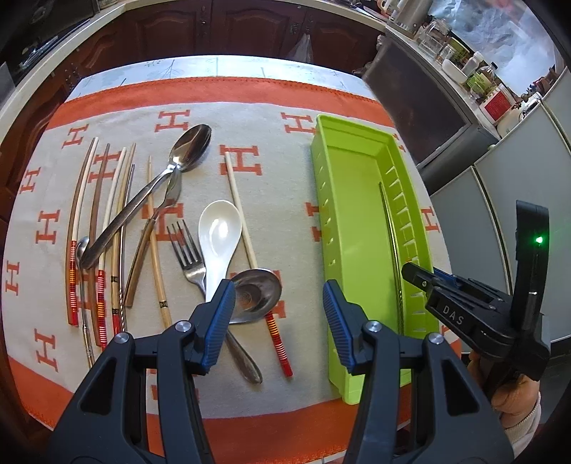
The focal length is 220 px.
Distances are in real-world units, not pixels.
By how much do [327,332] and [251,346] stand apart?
2.85 inches

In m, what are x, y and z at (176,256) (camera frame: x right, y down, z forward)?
(-0.095, 0.029, 0.186)

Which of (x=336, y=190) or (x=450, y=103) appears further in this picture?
(x=450, y=103)

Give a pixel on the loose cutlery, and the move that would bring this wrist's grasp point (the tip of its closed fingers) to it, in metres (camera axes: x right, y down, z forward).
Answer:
(140, 255), offset (-0.128, -0.007, 0.043)

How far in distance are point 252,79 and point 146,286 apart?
1.113 feet

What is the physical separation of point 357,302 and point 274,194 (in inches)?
5.62

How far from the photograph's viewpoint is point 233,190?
221 millimetres

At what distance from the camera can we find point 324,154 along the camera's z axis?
8.60 inches

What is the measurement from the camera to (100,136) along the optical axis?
0.690ft

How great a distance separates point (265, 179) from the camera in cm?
23.8

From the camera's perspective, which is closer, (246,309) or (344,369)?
(344,369)

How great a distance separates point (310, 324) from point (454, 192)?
650 millimetres

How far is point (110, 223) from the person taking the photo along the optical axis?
179 mm

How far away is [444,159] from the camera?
54.3 cm

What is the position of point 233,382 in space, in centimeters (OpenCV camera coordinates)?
(-4.0, 13.7, 15.4)

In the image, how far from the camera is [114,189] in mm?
190

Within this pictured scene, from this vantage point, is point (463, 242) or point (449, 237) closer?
point (463, 242)

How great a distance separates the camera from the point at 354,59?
784mm
